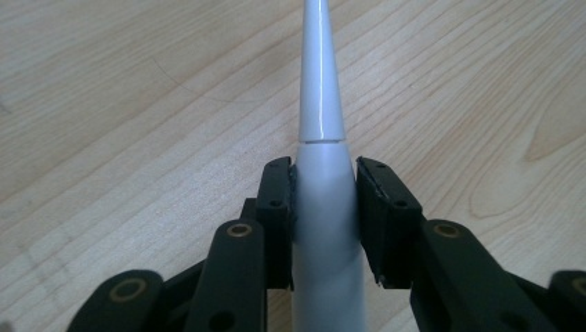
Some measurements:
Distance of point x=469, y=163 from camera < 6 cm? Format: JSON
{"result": false}
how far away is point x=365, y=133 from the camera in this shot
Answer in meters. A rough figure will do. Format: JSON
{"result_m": 0.14}
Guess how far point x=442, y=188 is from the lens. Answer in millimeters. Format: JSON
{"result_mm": 142}
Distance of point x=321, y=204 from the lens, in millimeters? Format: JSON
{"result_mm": 86}
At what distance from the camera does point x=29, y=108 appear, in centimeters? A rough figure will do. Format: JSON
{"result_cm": 13}
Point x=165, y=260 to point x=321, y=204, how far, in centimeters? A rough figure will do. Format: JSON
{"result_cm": 8}
